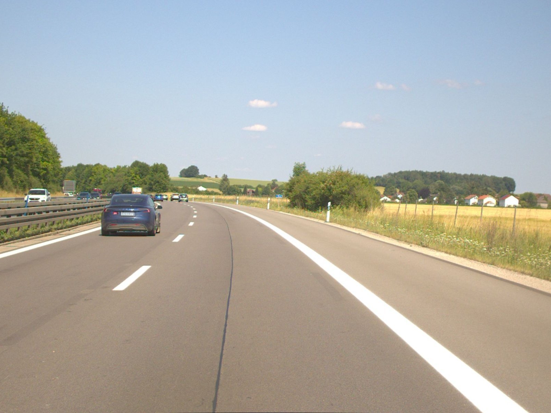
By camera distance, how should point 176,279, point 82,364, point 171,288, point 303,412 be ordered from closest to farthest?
point 303,412, point 82,364, point 171,288, point 176,279

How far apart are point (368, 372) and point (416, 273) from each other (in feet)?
38.8

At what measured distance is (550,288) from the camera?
744 inches

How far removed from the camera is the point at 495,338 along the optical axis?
12.3m

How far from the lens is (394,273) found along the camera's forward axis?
70.6ft

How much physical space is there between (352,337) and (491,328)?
184cm

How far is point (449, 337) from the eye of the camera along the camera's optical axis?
1238 cm

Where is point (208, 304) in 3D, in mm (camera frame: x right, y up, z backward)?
(-891, -1291, -15631)

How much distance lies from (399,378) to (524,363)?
4.90 feet

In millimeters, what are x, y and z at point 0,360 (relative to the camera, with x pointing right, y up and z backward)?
(-2461, -1369, -10538)

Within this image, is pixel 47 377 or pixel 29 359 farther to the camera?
pixel 29 359

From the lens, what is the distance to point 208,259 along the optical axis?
25.8m

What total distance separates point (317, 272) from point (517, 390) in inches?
502

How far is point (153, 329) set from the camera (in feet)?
41.8

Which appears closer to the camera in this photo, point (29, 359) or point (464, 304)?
point (29, 359)

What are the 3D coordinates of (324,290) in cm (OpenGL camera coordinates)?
(74, -126, -1784)

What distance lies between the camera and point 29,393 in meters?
8.79

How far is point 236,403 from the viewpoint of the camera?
8332mm

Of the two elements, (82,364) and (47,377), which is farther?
(82,364)

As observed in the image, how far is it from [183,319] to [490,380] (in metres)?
5.14

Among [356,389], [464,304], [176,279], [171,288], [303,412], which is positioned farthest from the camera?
[176,279]

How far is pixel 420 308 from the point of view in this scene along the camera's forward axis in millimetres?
15315

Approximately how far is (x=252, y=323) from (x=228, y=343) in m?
1.81
